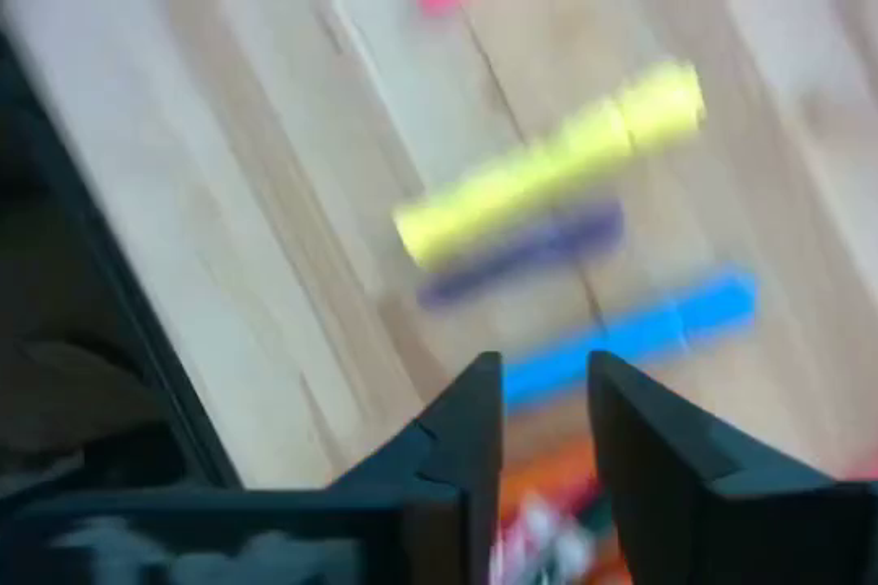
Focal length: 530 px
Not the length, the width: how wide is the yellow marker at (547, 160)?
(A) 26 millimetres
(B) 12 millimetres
A
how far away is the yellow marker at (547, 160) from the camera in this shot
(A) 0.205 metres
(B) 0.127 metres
A
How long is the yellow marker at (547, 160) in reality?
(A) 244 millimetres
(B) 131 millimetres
B
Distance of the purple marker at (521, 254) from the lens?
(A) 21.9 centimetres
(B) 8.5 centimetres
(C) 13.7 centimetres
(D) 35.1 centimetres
A
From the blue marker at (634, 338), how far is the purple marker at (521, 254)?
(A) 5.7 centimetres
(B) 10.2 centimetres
A
